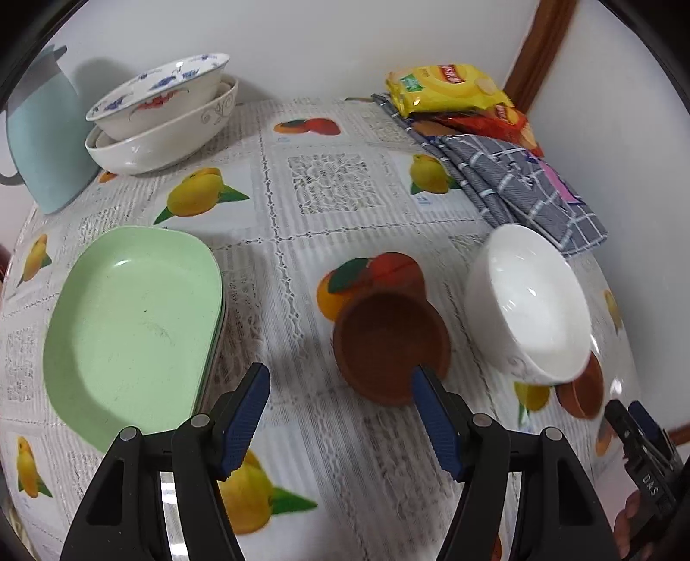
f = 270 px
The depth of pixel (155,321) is 6 inches.
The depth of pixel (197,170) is 9 inches.
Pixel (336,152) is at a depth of 10 inches.
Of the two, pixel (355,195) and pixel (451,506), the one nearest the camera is pixel (451,506).
